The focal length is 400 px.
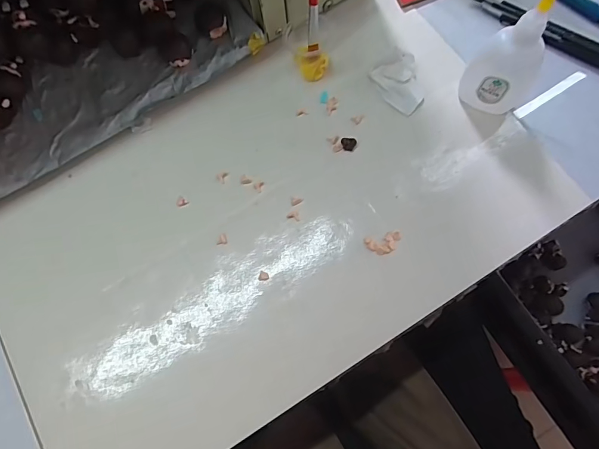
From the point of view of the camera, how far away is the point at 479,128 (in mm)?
306

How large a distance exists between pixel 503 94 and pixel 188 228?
242 mm

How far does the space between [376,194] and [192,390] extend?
185 mm

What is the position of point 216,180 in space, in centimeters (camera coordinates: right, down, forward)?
(-6.2, -3.3, 30.5)

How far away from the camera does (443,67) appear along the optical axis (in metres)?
0.317

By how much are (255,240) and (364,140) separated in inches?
4.38

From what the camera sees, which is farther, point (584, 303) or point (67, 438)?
point (584, 303)

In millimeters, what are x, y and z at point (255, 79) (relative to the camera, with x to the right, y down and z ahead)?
(-35, -116, 323)

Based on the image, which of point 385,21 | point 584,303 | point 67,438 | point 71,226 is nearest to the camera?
point 67,438

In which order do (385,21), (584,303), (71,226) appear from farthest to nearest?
(584,303) > (385,21) > (71,226)

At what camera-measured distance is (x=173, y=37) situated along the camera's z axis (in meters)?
0.310

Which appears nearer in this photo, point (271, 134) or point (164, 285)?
point (164, 285)

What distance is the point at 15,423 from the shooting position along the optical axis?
0.860 feet

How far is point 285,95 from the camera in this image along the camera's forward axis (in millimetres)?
319

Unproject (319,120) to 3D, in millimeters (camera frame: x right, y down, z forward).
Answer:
(16, -81, 314)

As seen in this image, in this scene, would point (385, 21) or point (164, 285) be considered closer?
point (164, 285)

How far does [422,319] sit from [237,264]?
0.134 meters

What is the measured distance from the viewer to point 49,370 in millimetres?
271

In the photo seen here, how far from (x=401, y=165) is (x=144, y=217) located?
19.3 centimetres

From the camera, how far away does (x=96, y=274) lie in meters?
0.285

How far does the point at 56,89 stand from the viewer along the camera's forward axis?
324 mm

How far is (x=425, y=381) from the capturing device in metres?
0.414
